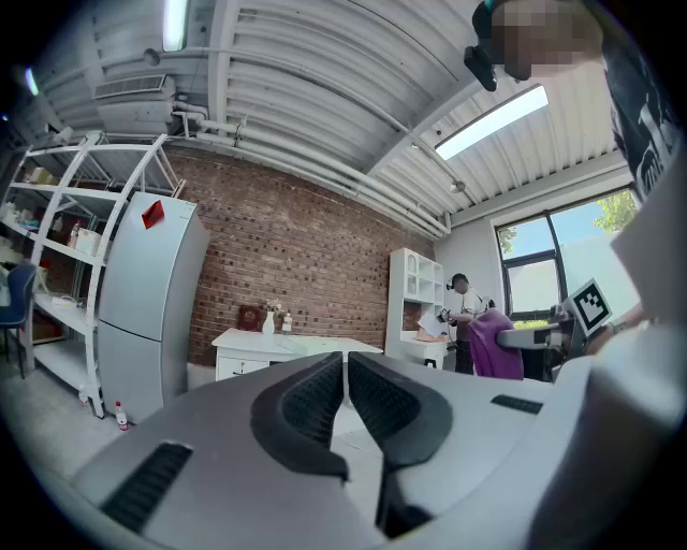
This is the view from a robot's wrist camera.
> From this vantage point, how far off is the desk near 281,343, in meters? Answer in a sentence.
The desk near 281,343 is at a depth of 1.081 meters.
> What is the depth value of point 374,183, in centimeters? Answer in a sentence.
The distance from the camera to point 374,183 is 178.4 centimeters.
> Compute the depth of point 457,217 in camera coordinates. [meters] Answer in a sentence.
In this image, the depth of point 457,217 is roughly 2.560 meters.
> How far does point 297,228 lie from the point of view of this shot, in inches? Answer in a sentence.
Seen from the camera, point 297,228 lies at a depth of 67.8 inches.
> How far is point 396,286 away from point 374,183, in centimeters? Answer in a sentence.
The real-world distance between point 396,286 and point 374,183 is approximately 131.1 centimeters.
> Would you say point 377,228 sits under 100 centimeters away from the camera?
no
